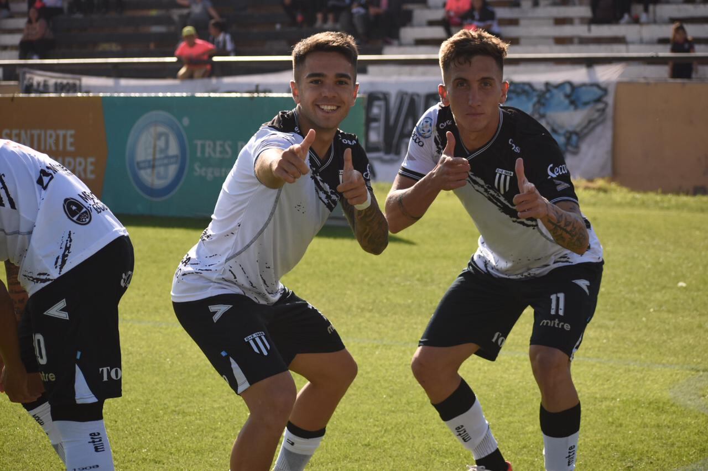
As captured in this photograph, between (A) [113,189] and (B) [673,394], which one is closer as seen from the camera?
(B) [673,394]

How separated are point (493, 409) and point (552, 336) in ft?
4.93

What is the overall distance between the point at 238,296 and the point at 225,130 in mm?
8524

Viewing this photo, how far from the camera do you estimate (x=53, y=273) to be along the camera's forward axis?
3.46 meters

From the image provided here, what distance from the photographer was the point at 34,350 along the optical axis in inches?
147

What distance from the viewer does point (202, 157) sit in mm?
12289

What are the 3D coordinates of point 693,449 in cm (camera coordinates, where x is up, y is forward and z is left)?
(-123, 486, -195)

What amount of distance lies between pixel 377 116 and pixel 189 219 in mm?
4716

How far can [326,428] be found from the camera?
16.6ft

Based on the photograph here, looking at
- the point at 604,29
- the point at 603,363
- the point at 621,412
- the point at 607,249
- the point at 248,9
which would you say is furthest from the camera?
the point at 248,9

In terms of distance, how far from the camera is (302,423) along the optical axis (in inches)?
167

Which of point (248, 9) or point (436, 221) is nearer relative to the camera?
point (436, 221)

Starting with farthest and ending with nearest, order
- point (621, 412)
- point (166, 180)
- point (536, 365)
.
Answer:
point (166, 180)
point (621, 412)
point (536, 365)

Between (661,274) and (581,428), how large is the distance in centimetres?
455

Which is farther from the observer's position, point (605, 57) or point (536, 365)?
point (605, 57)

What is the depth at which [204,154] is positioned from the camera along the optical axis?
12.3 metres

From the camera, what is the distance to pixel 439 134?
4613mm

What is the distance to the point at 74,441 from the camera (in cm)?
348

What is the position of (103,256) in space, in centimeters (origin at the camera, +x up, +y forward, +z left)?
(-9, 358, 106)

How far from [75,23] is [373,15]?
396 inches

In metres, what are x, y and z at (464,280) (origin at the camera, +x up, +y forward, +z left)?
(-0.26, 4.86, -0.63)

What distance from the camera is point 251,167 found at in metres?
3.86

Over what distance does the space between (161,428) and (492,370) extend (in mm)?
2568
